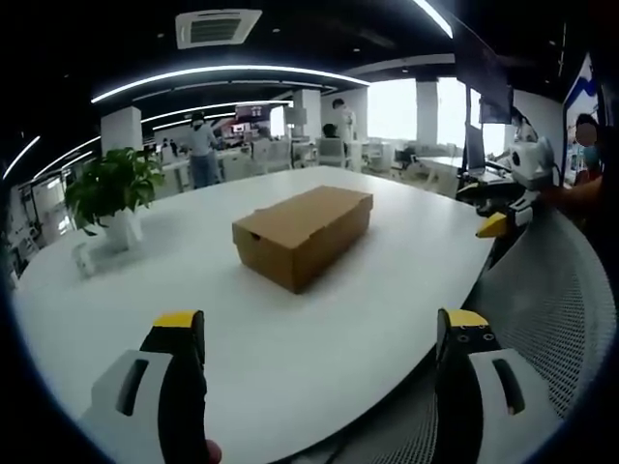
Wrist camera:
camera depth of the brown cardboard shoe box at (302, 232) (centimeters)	32.2
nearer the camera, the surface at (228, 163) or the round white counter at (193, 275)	round white counter at (193, 275)
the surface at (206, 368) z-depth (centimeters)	18.3
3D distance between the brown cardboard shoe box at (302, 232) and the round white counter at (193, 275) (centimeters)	24.6
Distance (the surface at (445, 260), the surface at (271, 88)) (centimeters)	728.8
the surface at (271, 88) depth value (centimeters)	567.6
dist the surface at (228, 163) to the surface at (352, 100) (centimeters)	470.0
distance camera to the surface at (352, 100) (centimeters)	559.1
